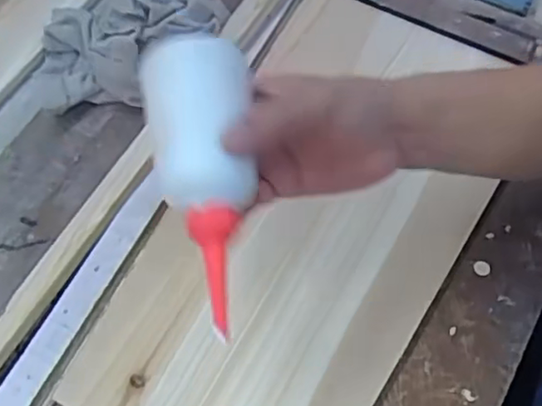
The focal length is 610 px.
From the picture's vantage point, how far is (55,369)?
44.0cm

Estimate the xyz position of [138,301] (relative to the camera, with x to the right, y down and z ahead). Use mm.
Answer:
(-100, 76, 469)

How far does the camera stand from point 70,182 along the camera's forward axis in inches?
20.58

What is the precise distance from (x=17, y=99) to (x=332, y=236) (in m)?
0.323

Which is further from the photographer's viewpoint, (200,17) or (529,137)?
(200,17)

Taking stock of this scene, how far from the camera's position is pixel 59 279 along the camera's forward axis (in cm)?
47.0

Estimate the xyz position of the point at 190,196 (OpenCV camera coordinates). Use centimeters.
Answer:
(-4.3, -0.3, 33.4)

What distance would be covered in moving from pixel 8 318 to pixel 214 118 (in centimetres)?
24.5

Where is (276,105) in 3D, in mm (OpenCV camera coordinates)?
(4, -53, 344)

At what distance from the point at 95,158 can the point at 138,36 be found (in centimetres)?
10.7

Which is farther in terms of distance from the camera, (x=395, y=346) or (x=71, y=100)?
(x=71, y=100)

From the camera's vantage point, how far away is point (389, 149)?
1.287 feet

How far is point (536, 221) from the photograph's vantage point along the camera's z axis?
47.3cm

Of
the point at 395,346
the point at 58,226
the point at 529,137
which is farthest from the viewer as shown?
the point at 58,226

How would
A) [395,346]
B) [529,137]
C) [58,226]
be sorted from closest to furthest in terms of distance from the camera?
[529,137] < [395,346] < [58,226]

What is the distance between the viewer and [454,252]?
46.6cm

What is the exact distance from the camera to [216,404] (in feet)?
1.403

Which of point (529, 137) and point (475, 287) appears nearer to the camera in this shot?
point (529, 137)

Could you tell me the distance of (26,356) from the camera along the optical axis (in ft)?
1.457

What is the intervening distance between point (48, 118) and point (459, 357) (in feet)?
1.290

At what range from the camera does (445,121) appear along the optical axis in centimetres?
38.8

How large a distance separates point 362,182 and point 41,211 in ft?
0.889

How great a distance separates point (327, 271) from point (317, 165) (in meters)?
0.107
